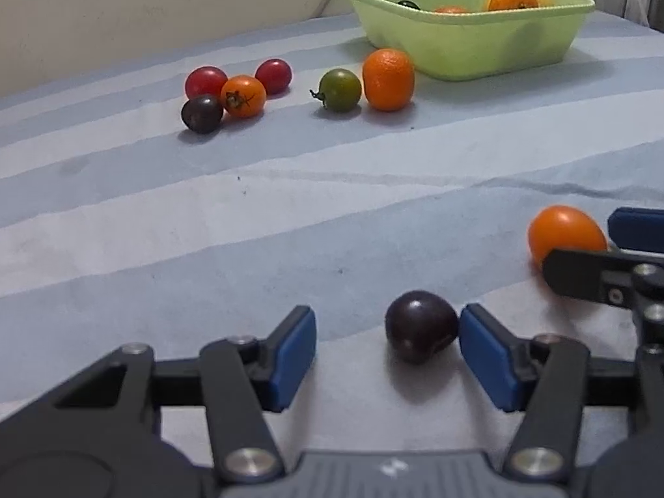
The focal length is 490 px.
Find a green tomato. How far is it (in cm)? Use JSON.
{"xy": [340, 90], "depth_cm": 28.7}
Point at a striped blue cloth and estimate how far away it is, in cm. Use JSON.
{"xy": [68, 224], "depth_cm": 21.1}
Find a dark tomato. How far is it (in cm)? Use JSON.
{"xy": [275, 72], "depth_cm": 31.5}
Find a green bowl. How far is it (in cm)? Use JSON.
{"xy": [473, 45], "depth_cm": 31.2}
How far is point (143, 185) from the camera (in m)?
0.24
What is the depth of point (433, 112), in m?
0.30
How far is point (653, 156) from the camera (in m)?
0.26
